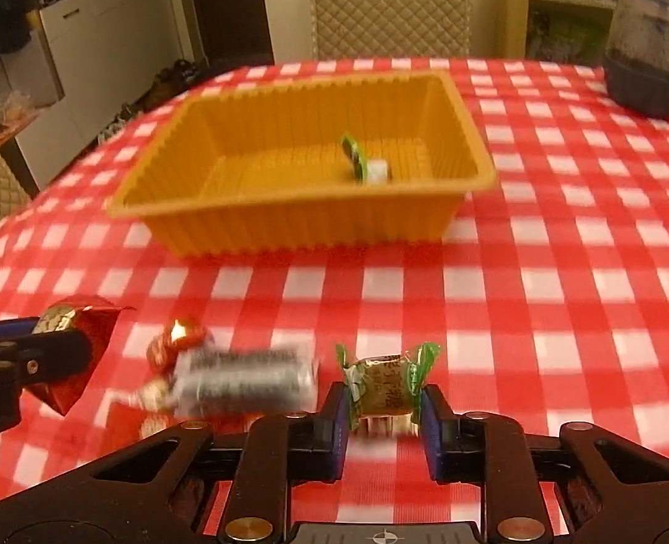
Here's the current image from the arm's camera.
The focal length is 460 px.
distance pixel (x=640, y=18) and pixel (x=614, y=131)
Answer in millimeters.
The actual distance between pixel (x=640, y=18) and pixel (x=614, y=131) is close to 153 millimetres.

Any desk in view?
yes

Estimate the camera's range to pixel (x=627, y=135). Answer in millimeters.
The distance from the camera to pixel (x=627, y=135) is 433 millimetres.

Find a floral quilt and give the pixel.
This image doesn't seem to have a floral quilt in it.

